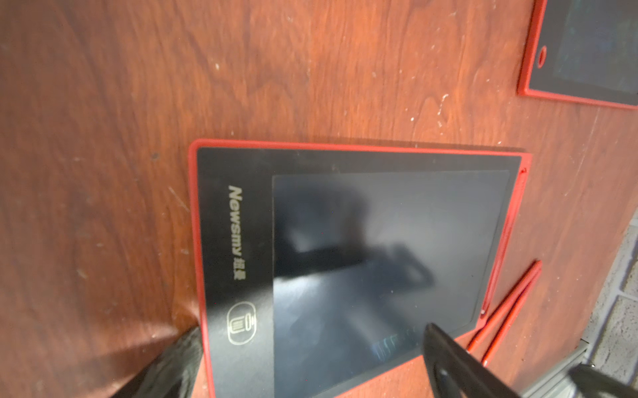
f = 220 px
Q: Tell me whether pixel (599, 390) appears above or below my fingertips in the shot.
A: Pixel (599, 390) appears below the fingertips in the shot.
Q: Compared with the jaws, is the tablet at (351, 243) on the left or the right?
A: It's right for the tablet at (351, 243).
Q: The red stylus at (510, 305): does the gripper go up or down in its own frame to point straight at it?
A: You'd move down.
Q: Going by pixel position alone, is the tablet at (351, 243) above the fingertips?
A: Yes.
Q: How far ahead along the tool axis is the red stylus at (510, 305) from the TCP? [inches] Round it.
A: 3 inches ahead.
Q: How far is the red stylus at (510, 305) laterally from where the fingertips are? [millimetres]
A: Roughly 187 millimetres to the right.
